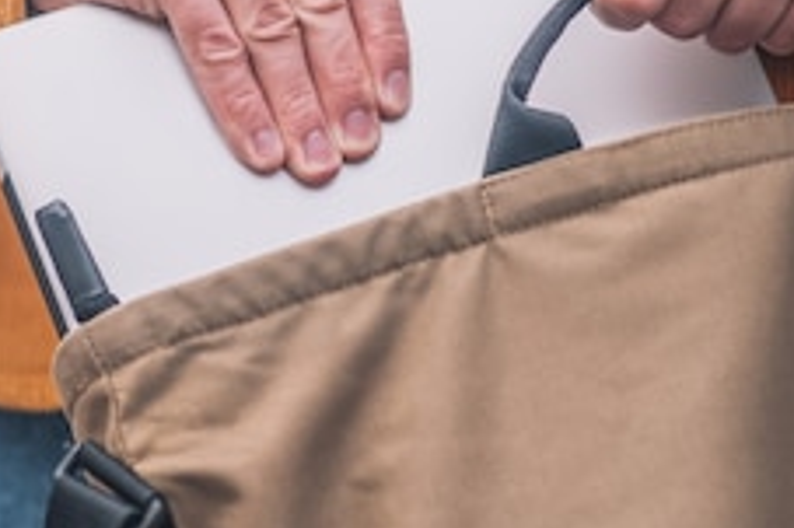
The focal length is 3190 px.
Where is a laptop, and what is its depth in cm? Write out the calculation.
Location: (204, 211)
Opposite edges: (8, 190), (750, 57)
Apparent size = √((750 - 8)² + (190 - 57)²) = 754 px
Physical size ≈ 27.0 cm
Distance from the camera = focal length × physical size / apparent size = 3190 × 27.0 / 754 = 114.2 cm
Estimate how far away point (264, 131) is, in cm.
113.7
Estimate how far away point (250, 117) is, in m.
1.137
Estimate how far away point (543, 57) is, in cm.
113.4
